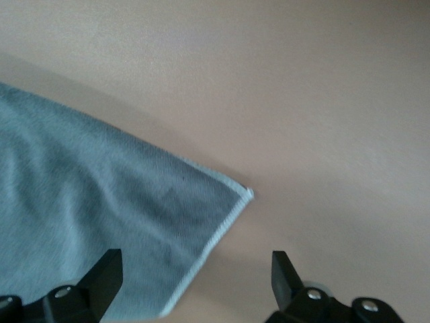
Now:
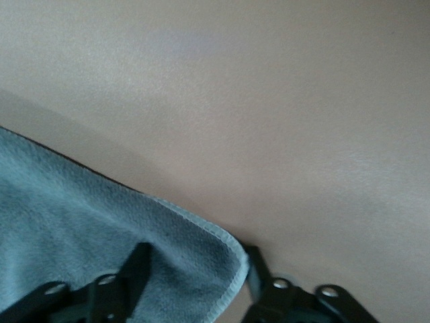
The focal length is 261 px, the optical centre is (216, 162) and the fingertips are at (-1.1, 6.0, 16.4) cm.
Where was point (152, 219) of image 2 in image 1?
[173, 167]
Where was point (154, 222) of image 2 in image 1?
[174, 169]
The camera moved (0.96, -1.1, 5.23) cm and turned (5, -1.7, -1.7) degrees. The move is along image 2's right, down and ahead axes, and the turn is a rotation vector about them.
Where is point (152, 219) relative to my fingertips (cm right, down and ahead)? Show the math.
Same point in image 1: (173, 167)
Lens distortion: small
With the camera's turn undone = (173, 167) rotated by (-5, 1.7, 1.7) degrees = (180, 189)
Parallax in y = 189 − 219 = -30 px
Pixels from centre = 189 − 162 = 27 px
Depth = (focal length × move down − pixels from centre × move ahead) ÷ parallax = (261 × (-1.1) − 27 × 5.23) ÷ (-30) = (-287.1 − 141.21) ÷ (-30) = -428.31 ÷ (-30) = 14.3 cm
Right of the camera = (x − centre x) × depth ÷ focal length = (152 − 216) × 14.3 ÷ 261 = -3.5 cm
Down from the camera = (y − centre y) × depth ÷ focal length = (219 − 162) × 14.3 ÷ 261 = 3.1 cm
Offset = (right, down, depth) − fingertips = (-3.5, 3.1, 14.3) − (-1.1, 6.0, 16.4) = (-2.4, -2.9, -2.1) cm
Between the fingers? no
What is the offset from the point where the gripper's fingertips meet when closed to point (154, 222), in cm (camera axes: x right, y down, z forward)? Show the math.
Same point in image 1: (174, 169)
Lens distortion: small
With the camera's turn undone = (174, 169) rotated by (-5, 1.7, 1.7) degrees = (181, 191)
Parallax in y = 191 − 222 = -31 px
Pixels from centre = 191 − 162 = 29 px
Depth = (focal length × move down − pixels from centre × move ahead) ÷ parallax = (261 × (-1.1) − 29 × 5.23) ÷ (-31) = (-287.1 − 151.67) ÷ (-31) = -438.77 ÷ (-31) = 14.2 cm
Right of the camera = (x − centre x) × depth ÷ focal length = (154 − 216) × 14.2 ÷ 261 = -3.4 cm
Down from the camera = (y − centre y) × depth ÷ focal length = (222 − 162) × 14.2 ÷ 261 = 3.3 cm
Offset = (right, down, depth) − fingertips = (-3.4, 3.3, 14.2) − (-1.1, 6.0, 16.4) = (-2.3, -2.7, -2.2) cm
Between the fingers? no
